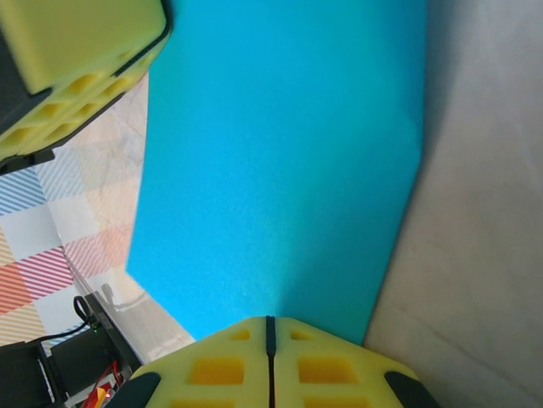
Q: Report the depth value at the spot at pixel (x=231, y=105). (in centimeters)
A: 8.4 cm.
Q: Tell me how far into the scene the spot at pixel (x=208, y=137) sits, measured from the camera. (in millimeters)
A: 96 mm.
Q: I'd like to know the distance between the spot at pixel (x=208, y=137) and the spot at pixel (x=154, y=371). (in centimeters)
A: 6.0 cm.
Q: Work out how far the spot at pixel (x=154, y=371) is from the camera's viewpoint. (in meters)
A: 0.063 m.
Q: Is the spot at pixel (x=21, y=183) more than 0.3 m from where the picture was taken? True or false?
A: True.
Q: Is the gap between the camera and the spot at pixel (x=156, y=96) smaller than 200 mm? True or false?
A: True.
